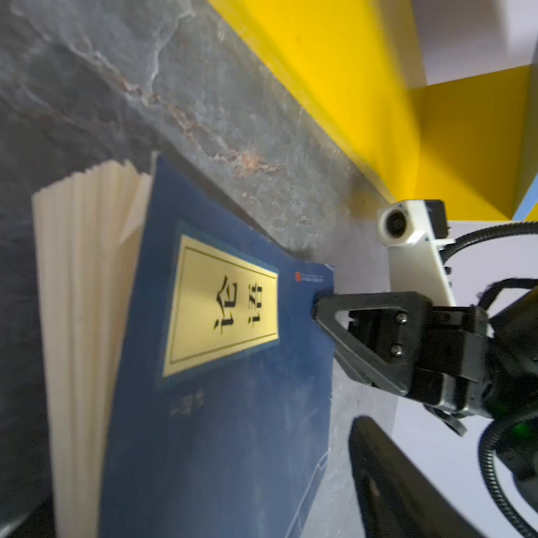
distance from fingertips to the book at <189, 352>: 3.1 centimeters
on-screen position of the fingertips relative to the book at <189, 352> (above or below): below
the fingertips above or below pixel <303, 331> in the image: below
